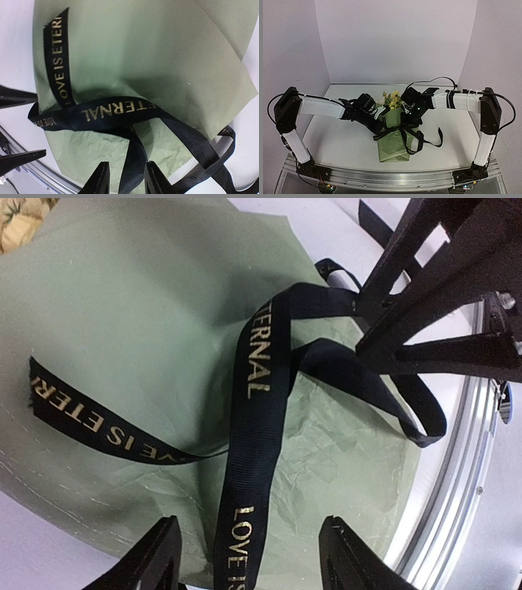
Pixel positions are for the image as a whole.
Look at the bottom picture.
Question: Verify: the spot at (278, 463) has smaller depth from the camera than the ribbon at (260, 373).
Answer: No

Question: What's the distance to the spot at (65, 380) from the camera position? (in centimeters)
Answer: Around 11.2 cm

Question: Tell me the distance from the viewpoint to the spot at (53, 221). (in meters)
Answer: Around 0.114 m

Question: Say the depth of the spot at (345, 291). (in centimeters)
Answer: Around 20.1 cm

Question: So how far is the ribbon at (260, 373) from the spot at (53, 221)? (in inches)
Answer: Around 6.0 in

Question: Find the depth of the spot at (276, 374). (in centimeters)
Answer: Around 11.9 cm

